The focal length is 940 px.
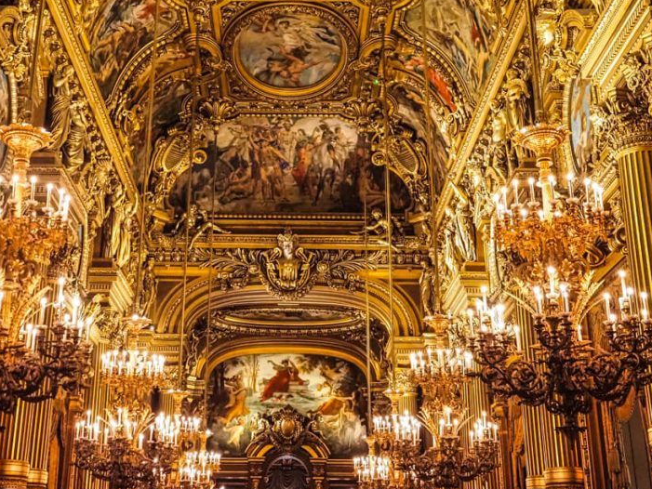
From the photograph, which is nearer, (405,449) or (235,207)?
(405,449)

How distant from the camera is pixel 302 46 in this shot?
1944cm

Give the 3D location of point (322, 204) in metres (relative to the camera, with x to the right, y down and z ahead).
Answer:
(-0.10, -1.02, 23.60)

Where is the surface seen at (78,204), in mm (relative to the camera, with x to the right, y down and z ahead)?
(-3888, -619, 14529)

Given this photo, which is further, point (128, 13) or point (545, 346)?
point (128, 13)

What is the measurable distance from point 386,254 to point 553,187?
14821 mm

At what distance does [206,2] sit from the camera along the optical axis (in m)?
17.1

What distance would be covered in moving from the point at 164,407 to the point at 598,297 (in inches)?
503

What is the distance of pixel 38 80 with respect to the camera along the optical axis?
488 inches

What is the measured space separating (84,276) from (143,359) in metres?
3.69

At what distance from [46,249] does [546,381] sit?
151 inches

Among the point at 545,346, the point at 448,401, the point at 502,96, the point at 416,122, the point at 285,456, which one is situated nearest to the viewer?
the point at 545,346

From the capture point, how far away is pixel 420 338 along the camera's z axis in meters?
22.2

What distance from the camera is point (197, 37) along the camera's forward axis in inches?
715

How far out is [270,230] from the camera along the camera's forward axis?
23.1m

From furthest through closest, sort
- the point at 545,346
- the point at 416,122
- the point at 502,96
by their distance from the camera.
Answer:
the point at 416,122 → the point at 502,96 → the point at 545,346

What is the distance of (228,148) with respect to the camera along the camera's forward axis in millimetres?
22674

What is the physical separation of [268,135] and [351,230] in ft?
10.2

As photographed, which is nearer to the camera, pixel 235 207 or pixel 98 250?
pixel 98 250

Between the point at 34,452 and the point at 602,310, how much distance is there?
7619 mm

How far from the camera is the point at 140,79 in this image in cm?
1799

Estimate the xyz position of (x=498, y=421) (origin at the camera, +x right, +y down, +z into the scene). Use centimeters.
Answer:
(280, 287, 1551)

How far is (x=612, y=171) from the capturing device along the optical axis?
10.2 meters
